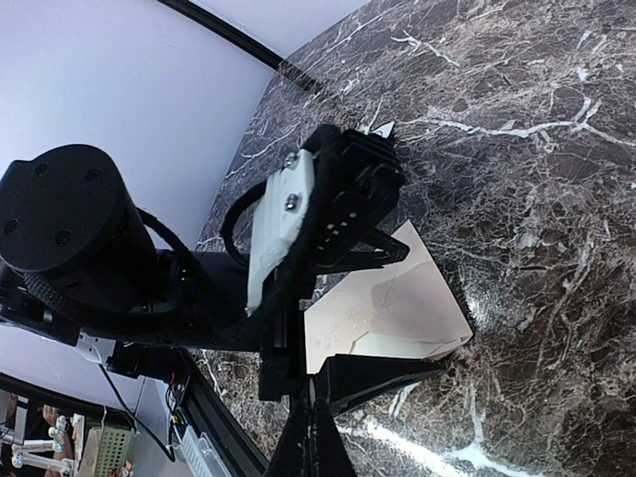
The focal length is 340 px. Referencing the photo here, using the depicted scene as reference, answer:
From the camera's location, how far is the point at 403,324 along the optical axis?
234mm

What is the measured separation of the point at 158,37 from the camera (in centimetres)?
69.2

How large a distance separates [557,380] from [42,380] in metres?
0.903

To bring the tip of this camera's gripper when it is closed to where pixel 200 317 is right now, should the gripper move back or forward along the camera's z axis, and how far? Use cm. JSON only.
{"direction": "forward", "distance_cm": 6.7}

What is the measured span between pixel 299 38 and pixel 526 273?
776 mm

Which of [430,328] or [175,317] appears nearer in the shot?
[175,317]

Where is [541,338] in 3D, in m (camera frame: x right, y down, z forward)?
(0.128, 0.055, 0.152)

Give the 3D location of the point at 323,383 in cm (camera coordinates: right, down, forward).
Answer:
(0.7, 6.4, 14.3)

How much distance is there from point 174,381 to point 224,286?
46.3cm

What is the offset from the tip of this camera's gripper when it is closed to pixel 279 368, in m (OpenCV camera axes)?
(-0.013, 0.004, 0.046)

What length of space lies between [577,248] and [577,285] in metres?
0.022

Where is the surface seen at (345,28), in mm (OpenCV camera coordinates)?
(69, -396, 554)

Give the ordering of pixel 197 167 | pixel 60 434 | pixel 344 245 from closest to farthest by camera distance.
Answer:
pixel 344 245 → pixel 197 167 → pixel 60 434

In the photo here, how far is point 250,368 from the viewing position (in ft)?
1.216

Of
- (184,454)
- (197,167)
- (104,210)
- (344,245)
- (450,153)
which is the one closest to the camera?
(104,210)

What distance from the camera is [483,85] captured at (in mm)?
250

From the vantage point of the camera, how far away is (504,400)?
0.155 meters

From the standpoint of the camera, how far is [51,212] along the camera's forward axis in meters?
0.094

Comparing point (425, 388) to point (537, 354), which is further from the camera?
point (425, 388)

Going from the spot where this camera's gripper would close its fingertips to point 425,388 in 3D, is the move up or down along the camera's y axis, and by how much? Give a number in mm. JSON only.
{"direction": "down", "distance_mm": 45}

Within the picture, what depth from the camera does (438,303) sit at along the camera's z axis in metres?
0.216

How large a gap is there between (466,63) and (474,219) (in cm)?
17.0

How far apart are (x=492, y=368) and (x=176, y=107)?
804 millimetres

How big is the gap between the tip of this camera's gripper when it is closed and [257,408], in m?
0.274

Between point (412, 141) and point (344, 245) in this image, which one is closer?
point (344, 245)

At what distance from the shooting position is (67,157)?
0.106m

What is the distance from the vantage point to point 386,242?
8.73 inches
